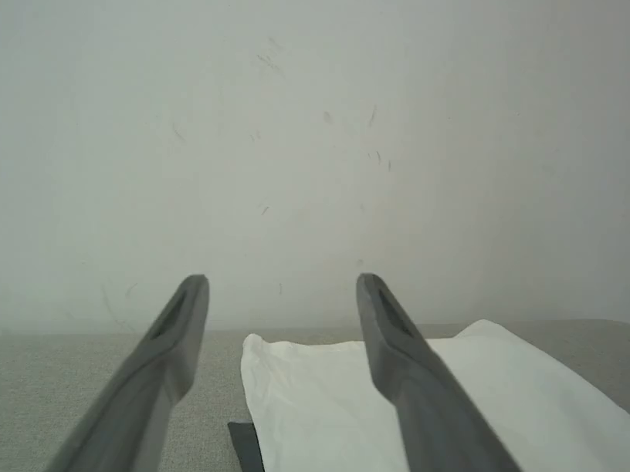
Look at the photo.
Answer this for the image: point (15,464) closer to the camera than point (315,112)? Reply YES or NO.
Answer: YES
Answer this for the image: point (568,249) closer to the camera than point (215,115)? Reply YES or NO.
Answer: NO
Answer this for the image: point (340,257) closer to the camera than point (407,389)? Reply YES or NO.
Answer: NO
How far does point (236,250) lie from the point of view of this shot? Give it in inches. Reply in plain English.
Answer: 22 inches from the camera.
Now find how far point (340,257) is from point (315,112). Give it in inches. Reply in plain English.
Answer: I get 9 inches.
